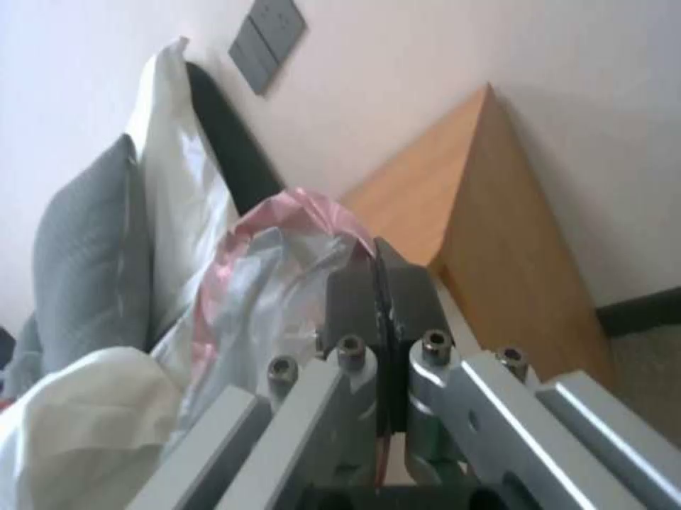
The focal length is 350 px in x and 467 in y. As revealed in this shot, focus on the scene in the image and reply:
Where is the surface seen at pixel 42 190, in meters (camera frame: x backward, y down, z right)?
(-1.507, -0.215, -1.326)

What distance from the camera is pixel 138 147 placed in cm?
72.4

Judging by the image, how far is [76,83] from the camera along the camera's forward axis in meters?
0.994

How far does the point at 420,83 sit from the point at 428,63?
2.8 centimetres

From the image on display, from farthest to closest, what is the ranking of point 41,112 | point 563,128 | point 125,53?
point 41,112
point 125,53
point 563,128

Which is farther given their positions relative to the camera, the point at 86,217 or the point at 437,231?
the point at 86,217

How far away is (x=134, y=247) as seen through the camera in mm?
671

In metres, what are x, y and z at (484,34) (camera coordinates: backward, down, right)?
(-0.486, -0.236, 0.203)

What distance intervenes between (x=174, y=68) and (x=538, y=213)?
731mm

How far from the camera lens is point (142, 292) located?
686 millimetres

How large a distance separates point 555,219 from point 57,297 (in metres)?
0.884

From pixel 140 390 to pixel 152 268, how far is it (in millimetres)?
318

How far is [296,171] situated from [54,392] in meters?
0.525

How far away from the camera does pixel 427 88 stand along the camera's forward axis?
56.0 cm

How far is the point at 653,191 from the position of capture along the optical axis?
0.489m

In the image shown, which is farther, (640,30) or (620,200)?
(620,200)

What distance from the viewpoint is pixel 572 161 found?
1.695 feet

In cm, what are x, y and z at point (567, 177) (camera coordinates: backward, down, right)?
(-53.2, -9.1, 35.2)

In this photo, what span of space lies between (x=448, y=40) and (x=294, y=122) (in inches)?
13.13

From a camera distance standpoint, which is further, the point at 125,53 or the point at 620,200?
the point at 125,53

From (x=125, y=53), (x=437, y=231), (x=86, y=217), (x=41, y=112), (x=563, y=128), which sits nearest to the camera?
(x=437, y=231)

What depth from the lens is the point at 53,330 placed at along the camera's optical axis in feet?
2.081

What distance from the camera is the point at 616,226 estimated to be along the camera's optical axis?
0.536m
